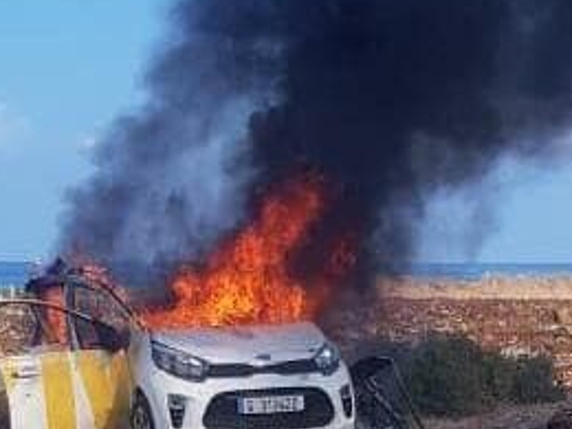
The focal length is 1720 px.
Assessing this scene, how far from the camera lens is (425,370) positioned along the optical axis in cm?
1934

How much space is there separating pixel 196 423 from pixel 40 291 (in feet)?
7.70

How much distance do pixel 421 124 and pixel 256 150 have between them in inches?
83.9

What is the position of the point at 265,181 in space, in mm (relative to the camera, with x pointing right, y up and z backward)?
(-240, 379, -19674)

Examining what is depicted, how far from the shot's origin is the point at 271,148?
66.3ft

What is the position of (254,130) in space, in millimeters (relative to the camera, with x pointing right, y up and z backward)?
(-380, 996, -20410)

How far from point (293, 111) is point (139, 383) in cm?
714

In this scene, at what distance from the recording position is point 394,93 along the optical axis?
20656mm

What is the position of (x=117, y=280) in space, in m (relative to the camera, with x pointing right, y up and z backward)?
(-1.75, -0.68, -17.80)

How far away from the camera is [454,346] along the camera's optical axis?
20.1 metres

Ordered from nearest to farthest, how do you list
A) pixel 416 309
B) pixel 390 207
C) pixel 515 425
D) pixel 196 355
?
pixel 196 355 < pixel 515 425 < pixel 390 207 < pixel 416 309

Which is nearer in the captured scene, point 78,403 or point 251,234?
point 78,403

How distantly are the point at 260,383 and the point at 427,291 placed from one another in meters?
37.2

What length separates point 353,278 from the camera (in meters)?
19.6

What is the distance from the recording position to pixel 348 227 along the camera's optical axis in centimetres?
1967

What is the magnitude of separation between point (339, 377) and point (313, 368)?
255 mm

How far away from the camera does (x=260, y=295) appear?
17351mm

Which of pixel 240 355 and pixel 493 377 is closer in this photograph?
pixel 240 355

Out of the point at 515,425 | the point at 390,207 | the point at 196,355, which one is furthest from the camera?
the point at 390,207

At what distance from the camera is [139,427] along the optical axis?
13.9m

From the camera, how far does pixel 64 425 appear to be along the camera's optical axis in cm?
1392

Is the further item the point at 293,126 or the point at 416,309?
the point at 416,309

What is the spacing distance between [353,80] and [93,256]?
3742 mm
